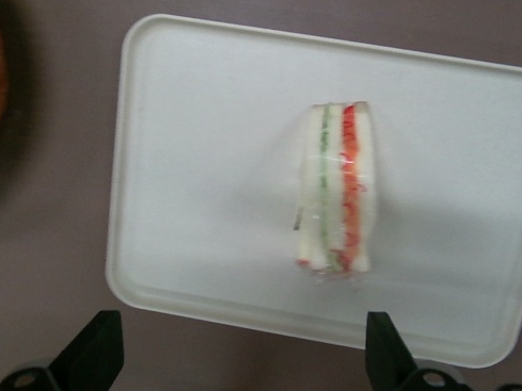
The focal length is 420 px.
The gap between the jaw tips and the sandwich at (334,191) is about 8 in.
